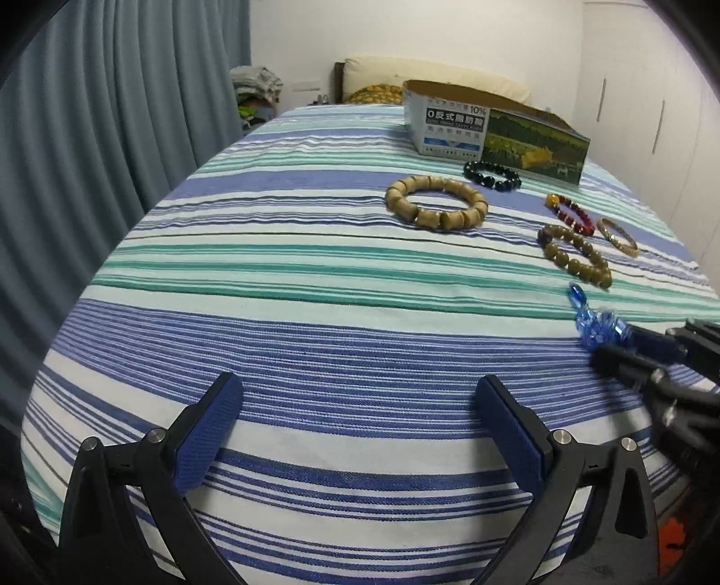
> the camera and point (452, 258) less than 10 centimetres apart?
No.
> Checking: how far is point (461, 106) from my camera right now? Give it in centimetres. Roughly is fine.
Approximately 26 centimetres.
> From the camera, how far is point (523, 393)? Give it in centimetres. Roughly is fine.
Approximately 11 centimetres.
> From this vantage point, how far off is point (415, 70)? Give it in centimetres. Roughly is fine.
Approximately 165 centimetres.
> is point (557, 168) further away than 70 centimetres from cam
No.
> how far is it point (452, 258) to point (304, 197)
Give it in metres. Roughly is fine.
Approximately 0.14 metres.
